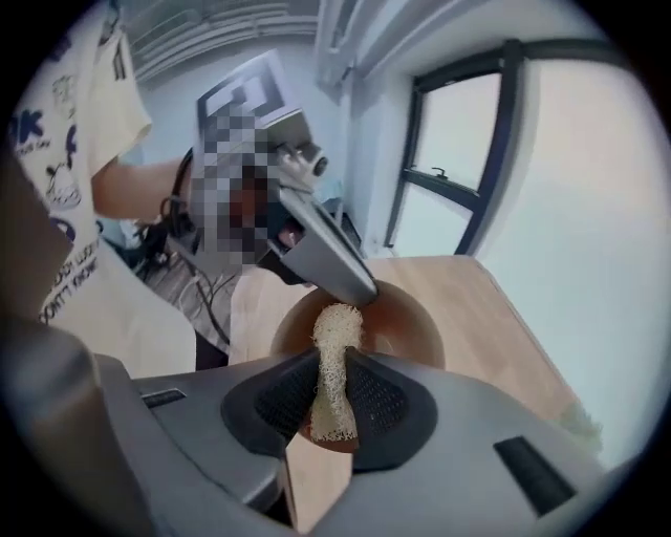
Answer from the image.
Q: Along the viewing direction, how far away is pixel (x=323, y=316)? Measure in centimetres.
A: Looks like 11.9 cm.
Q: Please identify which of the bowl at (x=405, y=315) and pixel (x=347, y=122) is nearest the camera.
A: The bowl at (x=405, y=315) is nearer the lens.
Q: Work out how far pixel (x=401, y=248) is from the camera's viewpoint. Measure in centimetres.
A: I'd say 153.5 cm.
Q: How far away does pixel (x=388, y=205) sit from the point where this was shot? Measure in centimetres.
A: The camera is 143.1 cm from pixel (x=388, y=205).
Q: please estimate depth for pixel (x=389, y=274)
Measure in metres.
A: About 0.394 m from the camera.
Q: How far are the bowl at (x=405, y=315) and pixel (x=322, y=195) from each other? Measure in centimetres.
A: 163.4 cm or so.
